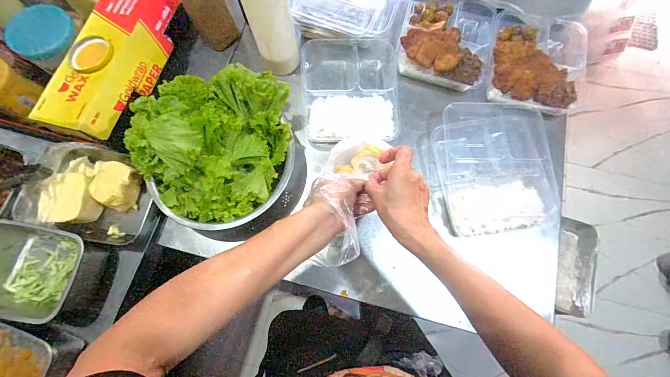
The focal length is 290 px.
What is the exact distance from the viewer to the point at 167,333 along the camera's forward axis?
0.805 ft

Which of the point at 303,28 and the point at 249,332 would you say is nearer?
the point at 303,28

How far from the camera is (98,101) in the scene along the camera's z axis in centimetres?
48.6

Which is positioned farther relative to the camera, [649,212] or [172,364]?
[649,212]

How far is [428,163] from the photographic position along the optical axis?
22.48 inches

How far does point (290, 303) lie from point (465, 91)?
1075mm

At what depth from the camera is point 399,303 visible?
50.6cm

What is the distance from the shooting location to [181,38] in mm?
581

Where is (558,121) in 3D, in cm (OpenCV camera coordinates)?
(45.4, -13.7, 59.5)

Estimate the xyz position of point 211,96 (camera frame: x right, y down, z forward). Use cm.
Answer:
(-20.5, -15.4, 48.8)

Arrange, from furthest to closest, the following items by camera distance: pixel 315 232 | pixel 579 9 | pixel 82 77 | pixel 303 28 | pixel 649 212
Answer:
pixel 649 212 → pixel 579 9 → pixel 303 28 → pixel 82 77 → pixel 315 232

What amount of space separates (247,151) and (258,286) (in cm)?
27.3

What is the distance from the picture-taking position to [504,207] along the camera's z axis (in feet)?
1.697

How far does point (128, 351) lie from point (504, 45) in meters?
0.787

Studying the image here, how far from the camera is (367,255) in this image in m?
0.522

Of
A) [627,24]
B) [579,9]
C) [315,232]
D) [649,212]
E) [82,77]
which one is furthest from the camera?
[627,24]

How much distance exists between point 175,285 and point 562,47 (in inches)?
34.43

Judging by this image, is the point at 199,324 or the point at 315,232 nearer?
the point at 199,324

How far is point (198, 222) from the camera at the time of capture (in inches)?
18.32

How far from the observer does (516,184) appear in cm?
53.0

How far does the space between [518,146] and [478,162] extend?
0.280 feet

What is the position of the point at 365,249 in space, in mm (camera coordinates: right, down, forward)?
(55, 109, 525)

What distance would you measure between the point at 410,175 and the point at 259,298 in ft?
3.658
